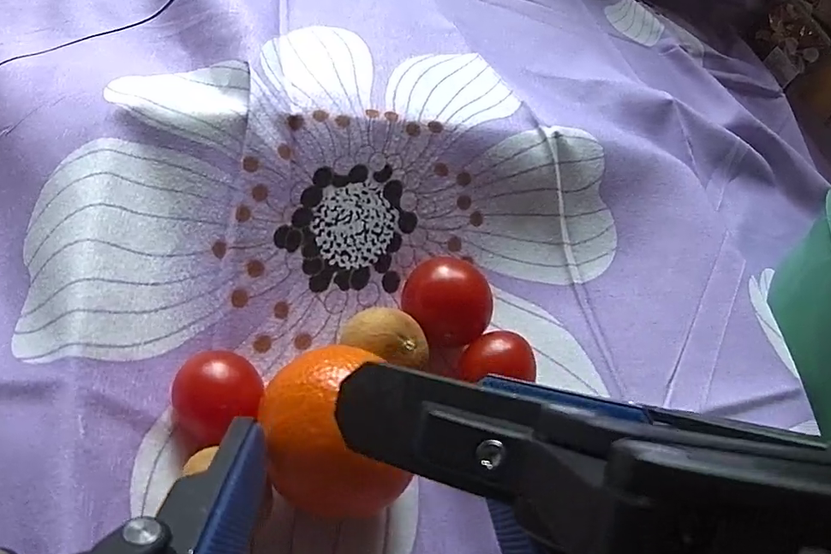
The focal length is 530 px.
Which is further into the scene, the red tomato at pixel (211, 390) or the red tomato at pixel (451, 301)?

red tomato at pixel (451, 301)

